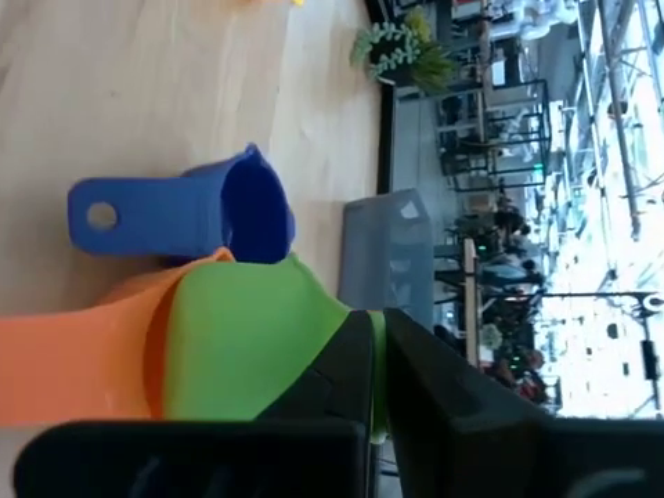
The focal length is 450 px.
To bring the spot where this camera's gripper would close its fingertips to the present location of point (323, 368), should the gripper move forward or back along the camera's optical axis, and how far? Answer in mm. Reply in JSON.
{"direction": "back", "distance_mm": 36}

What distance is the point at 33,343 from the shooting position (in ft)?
0.471

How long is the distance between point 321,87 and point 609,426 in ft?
1.524

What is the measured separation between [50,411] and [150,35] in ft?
0.613

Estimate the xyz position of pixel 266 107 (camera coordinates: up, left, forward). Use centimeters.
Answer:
(11.1, 5.2, 34.9)

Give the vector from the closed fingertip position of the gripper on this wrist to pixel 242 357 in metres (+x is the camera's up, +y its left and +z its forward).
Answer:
(-0.015, 0.038, 0.032)

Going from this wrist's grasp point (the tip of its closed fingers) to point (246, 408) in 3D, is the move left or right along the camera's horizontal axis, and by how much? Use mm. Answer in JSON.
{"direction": "left", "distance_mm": 35}

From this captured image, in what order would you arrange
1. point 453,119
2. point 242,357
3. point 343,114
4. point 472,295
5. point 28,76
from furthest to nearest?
point 453,119, point 472,295, point 343,114, point 28,76, point 242,357

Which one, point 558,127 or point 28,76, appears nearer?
point 28,76

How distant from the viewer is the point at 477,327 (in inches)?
99.05

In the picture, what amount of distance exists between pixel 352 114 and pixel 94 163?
40.0cm

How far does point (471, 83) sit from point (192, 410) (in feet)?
13.400

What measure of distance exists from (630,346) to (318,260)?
3708mm

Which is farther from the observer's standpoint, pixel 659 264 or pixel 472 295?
pixel 659 264

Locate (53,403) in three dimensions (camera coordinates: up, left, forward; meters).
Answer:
(-0.052, 0.093, 0.148)

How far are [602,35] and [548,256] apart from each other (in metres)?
2.057

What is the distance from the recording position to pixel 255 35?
337 mm

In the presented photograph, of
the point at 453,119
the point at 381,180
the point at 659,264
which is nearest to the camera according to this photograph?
the point at 381,180

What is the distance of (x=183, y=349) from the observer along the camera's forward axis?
0.472 feet

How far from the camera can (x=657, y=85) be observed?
12.493 ft

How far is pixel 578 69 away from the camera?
405.0cm

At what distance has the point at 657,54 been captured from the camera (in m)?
3.825

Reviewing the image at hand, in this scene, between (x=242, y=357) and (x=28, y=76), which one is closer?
(x=242, y=357)

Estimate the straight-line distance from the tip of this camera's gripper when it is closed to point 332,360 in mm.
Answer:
34

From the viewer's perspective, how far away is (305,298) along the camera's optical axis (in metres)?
0.152

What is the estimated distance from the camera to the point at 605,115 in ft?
13.038

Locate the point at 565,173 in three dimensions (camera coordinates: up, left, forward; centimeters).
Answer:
(68.5, -211.6, 407.7)
